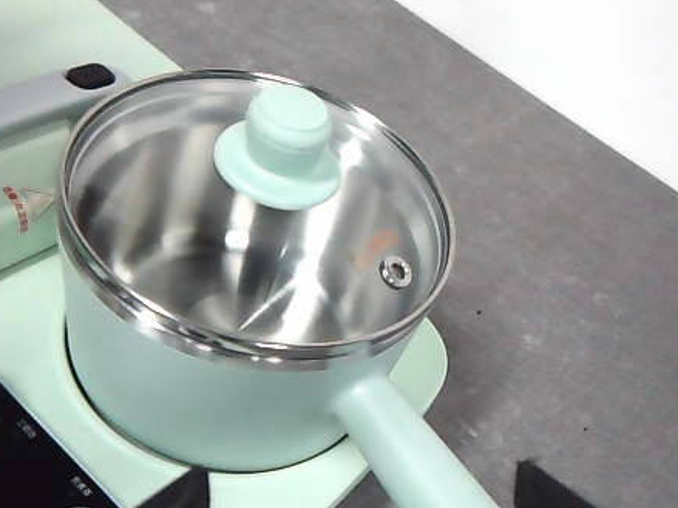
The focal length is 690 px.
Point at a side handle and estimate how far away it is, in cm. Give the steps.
Location: (425, 474)
Opposite edges: (390, 499), (455, 456)
Size in pixels = sqrt((455 - 390)^2 + (499 - 456)^2) = 78 px
Physical size ≈ 2.8 cm
Distance = focal length * physical size / size in pixels = 690 * 2.8 / 78 = 24.8 cm
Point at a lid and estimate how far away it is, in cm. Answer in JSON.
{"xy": [260, 207], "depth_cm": 26.3}
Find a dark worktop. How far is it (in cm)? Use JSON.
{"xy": [657, 323], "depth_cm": 53.2}
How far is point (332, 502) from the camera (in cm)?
30.8
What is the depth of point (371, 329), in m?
0.256
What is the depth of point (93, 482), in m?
0.279
